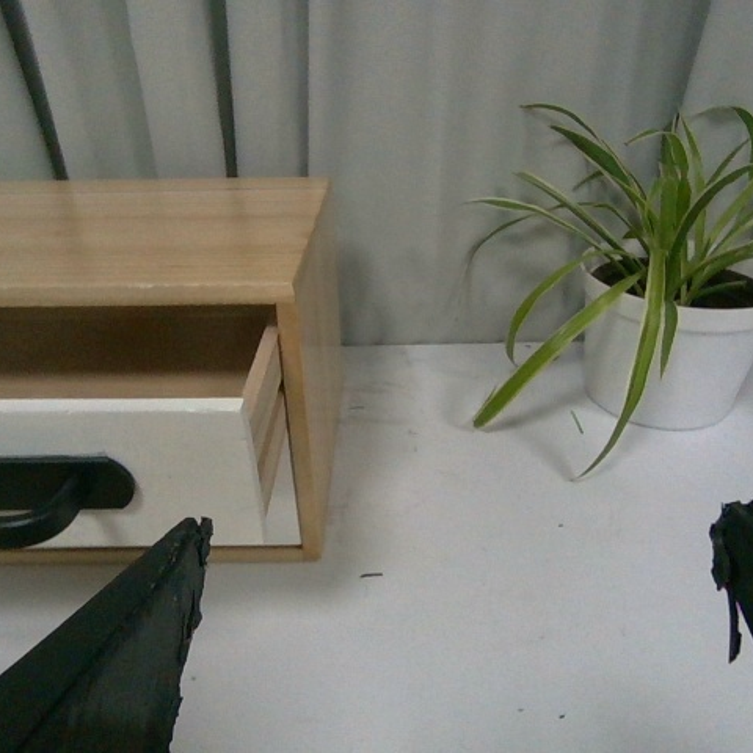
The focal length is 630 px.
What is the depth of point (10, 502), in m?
0.271
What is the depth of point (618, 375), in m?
0.567
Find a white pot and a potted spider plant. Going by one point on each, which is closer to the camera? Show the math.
White pot: pixel (717, 344), depth: about 51.5 cm
Potted spider plant: pixel (686, 289), depth: about 57.2 cm
Compare the depths: 51.5 < 57.2
Closer to the camera: white pot
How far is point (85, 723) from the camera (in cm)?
6.8
